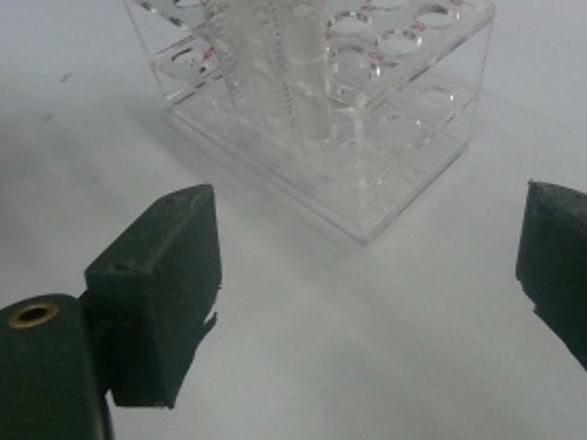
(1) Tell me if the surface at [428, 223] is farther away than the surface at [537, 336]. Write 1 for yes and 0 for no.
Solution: 1
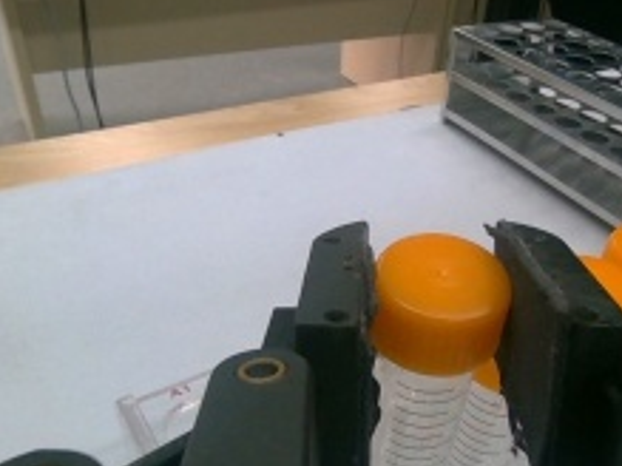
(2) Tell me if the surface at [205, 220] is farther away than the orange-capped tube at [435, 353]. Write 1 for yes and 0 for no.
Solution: 1
